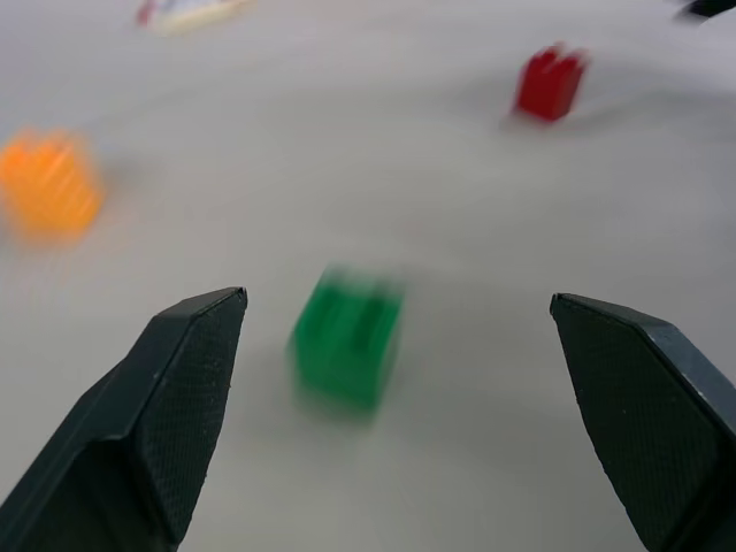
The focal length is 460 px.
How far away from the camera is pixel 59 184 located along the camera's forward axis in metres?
0.216

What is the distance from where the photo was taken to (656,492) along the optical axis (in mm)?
67

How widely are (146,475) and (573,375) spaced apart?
0.264ft

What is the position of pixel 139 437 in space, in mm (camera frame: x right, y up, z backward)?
(-29, -21, -58)

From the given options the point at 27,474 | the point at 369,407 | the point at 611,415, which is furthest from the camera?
the point at 369,407

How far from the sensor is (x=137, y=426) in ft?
0.188

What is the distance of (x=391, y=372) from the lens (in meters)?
0.163

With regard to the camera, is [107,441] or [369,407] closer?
[107,441]

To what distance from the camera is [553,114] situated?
0.307m

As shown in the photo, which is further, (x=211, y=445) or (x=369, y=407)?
(x=369, y=407)

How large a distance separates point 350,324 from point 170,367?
86 mm

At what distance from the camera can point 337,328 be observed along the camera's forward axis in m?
0.147

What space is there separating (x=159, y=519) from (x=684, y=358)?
0.264 feet

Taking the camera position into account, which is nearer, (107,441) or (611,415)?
(107,441)

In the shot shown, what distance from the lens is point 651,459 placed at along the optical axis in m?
0.068

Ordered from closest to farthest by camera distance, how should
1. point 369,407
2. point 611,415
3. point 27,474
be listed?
point 27,474
point 611,415
point 369,407

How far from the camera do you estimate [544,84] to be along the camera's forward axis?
30.1 centimetres

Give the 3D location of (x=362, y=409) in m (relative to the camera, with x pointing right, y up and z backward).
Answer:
(-0.002, -0.046, -0.156)

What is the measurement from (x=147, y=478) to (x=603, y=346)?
0.253 feet

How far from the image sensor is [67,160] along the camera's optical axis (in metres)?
0.220

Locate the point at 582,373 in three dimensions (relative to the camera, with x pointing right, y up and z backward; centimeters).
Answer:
(4.3, -1.9, -9.0)
